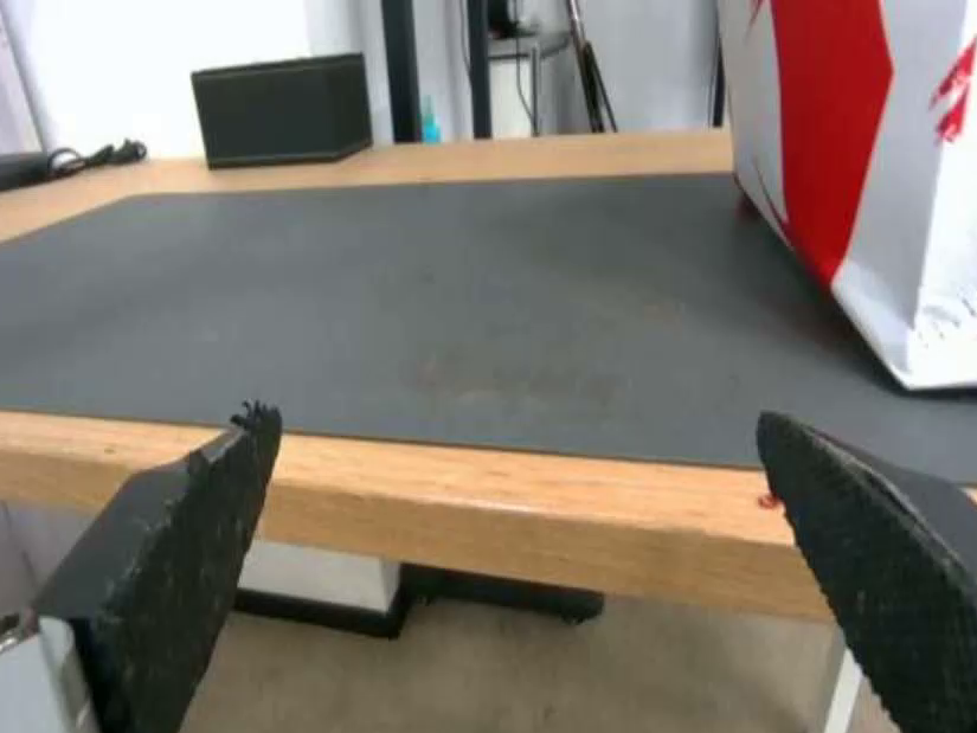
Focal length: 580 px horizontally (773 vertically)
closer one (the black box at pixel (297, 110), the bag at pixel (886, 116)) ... bag
